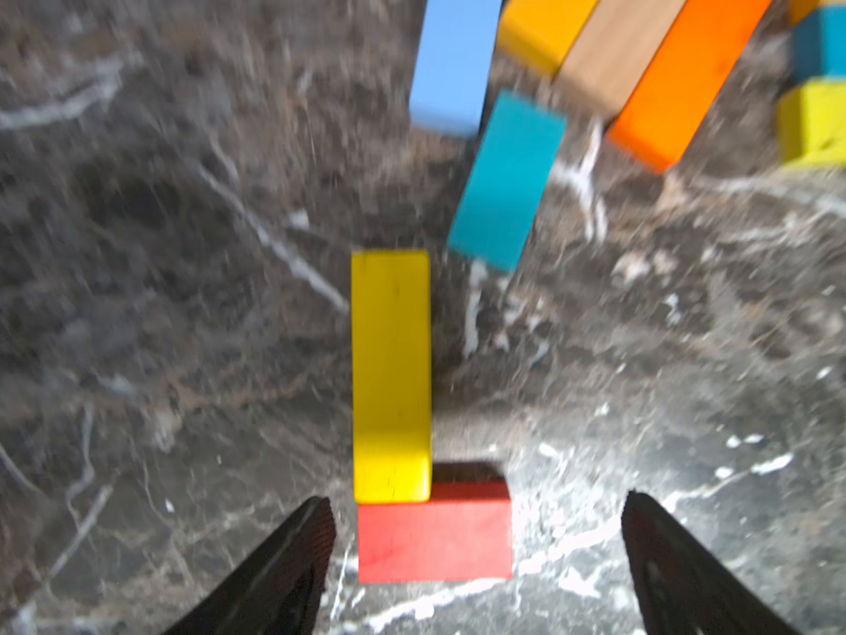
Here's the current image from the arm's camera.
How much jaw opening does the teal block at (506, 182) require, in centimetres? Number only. 2.9
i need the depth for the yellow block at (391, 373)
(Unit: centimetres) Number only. 13.7
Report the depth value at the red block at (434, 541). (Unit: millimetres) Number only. 137
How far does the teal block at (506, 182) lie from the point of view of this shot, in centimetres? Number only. 14.0
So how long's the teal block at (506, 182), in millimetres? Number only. 62
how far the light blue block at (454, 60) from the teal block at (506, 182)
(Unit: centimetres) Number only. 4.9
